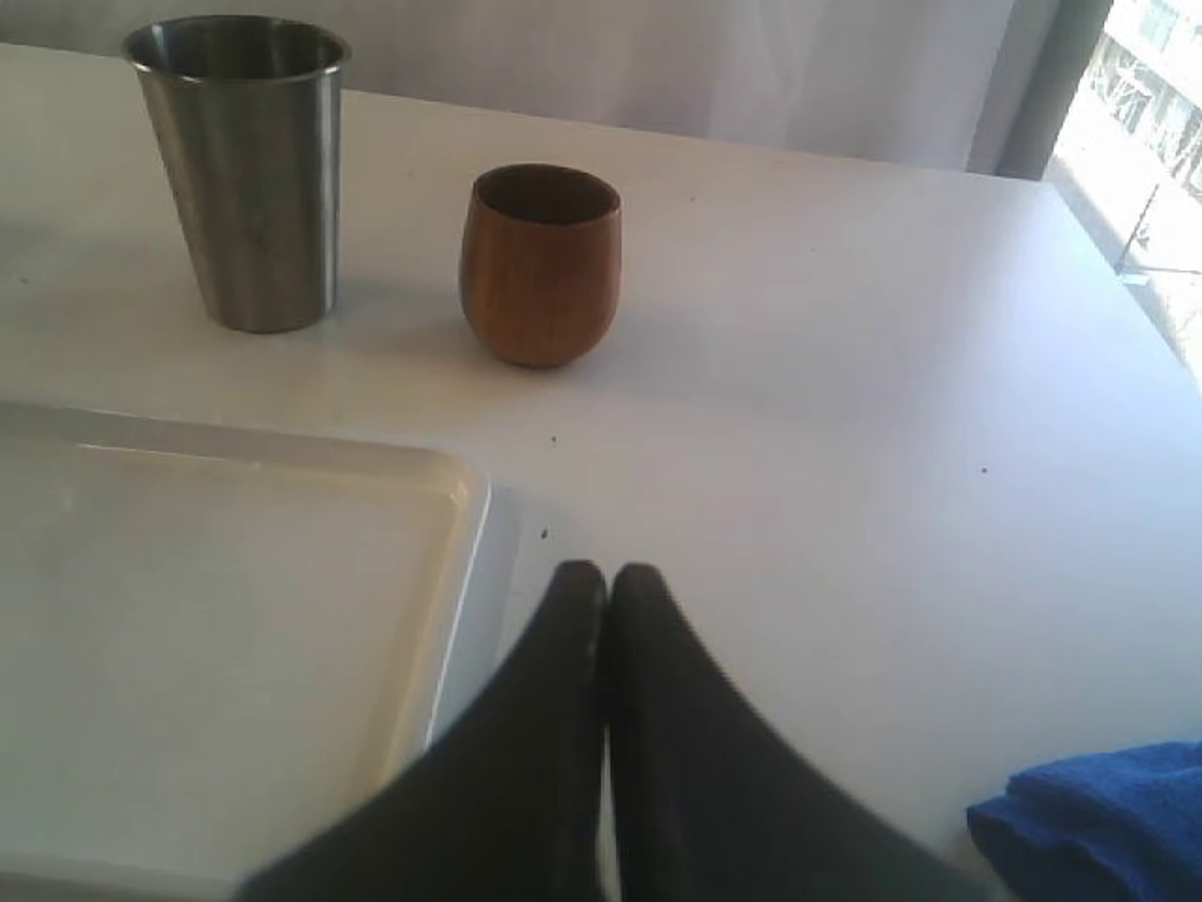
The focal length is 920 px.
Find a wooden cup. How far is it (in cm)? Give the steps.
Pixel: (541, 264)
Endpoints: (536, 369), (544, 164)
Size in the image = √((544 - 536)² + (369 - 164)²) = 205 px
True size ≈ 9.6 cm
Depth = focal length · true size / size in the image = 920 · 9.6 / 205 = 43.1 cm
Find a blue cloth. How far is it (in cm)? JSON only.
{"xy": [1101, 827], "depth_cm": 23.9}
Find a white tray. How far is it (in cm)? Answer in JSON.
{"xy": [462, 491], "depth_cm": 36.1}
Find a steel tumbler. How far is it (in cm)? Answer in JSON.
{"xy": [239, 170], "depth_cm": 38.2}
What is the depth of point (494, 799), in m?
0.068
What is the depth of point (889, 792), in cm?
27.5
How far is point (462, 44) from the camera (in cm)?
73.5
